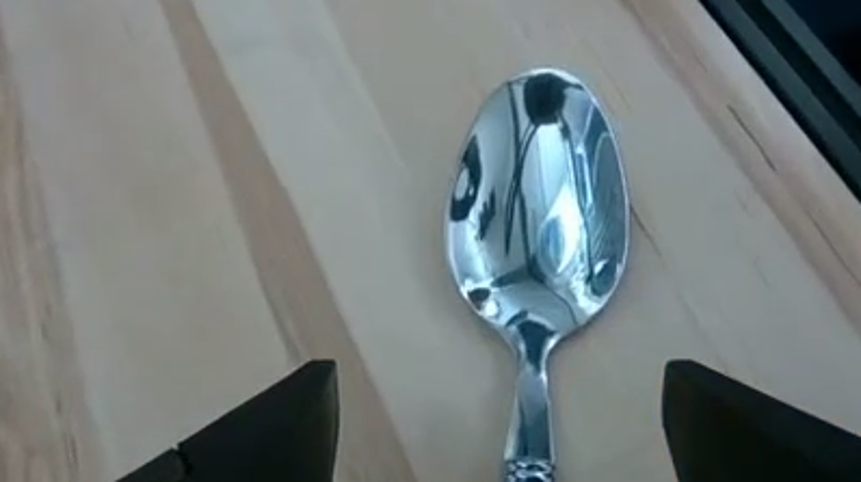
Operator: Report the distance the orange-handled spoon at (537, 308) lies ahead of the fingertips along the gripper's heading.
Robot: The along-axis distance from the fingertips to the orange-handled spoon at (537, 308) works out to 0.037 metres.
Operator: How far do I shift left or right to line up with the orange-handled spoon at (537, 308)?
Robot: With respect to the gripper tips, the lateral displacement of the orange-handled spoon at (537, 308) is 0.010 metres to the right.
